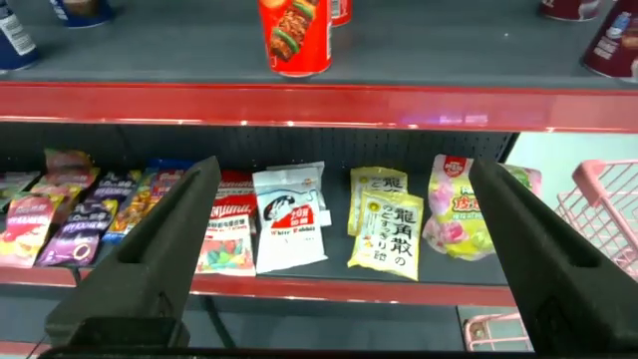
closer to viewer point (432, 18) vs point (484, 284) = point (432, 18)
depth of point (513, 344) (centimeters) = 93.5
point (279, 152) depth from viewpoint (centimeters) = 79.3
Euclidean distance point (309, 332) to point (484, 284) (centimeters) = 53.9
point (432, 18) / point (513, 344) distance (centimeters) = 95.0
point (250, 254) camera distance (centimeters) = 65.0
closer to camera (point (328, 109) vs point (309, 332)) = point (328, 109)
